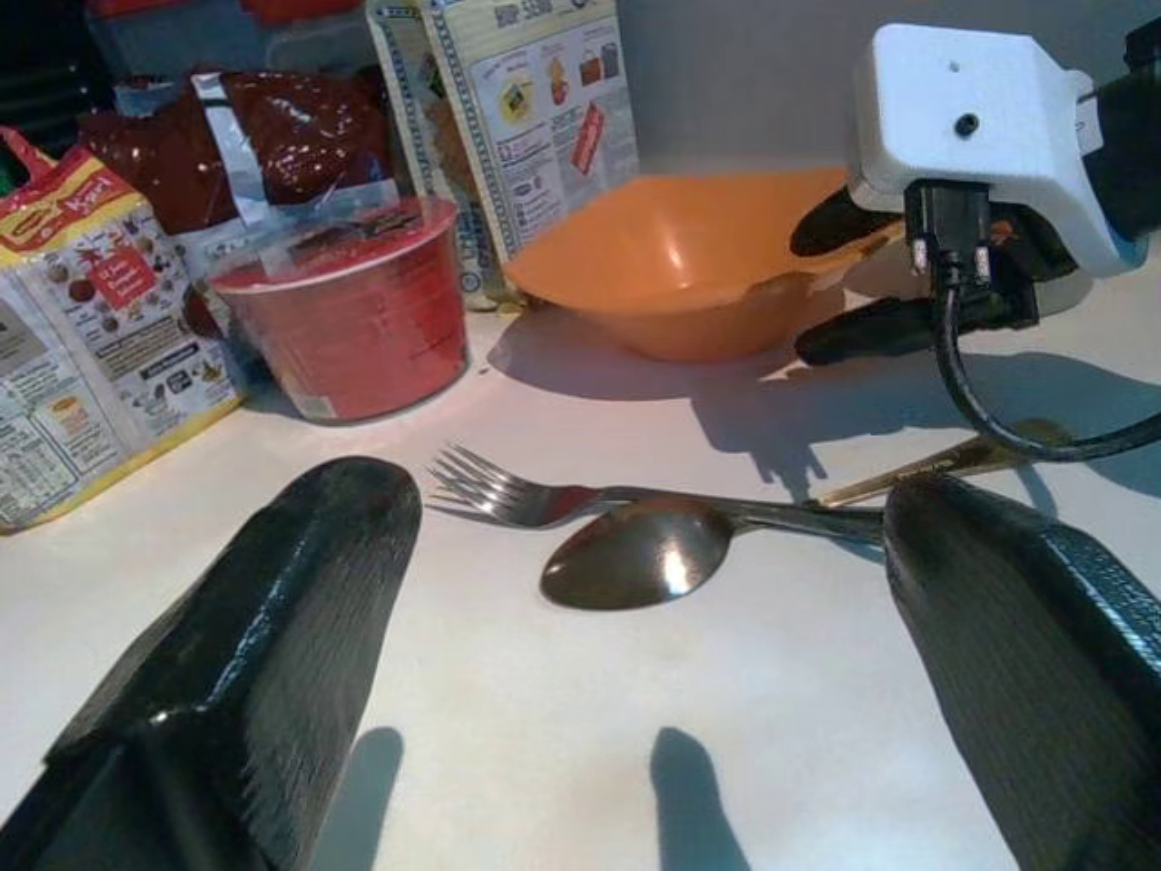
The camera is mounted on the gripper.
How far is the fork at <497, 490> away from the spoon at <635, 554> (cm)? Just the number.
7.1
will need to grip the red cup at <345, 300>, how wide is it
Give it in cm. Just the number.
10.3
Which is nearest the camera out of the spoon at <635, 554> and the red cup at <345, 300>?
spoon
